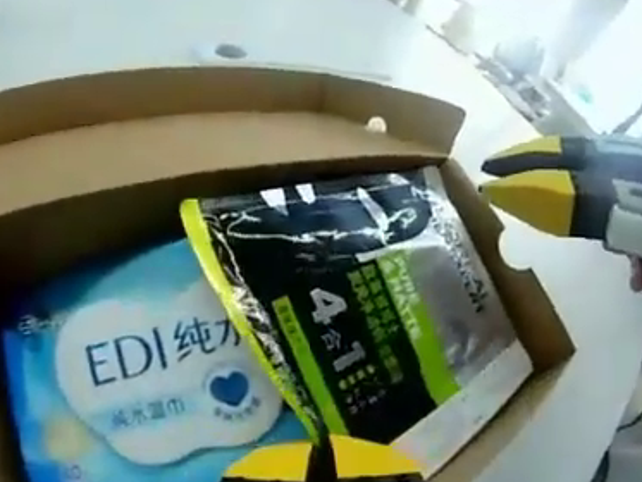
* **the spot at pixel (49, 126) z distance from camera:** 19.8 cm
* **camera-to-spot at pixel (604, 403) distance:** 28.8 cm
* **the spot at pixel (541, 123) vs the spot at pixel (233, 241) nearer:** the spot at pixel (233, 241)
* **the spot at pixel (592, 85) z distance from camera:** 301.9 cm
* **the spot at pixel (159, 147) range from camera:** 16.9 cm
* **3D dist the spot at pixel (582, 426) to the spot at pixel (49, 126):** 53.0 cm
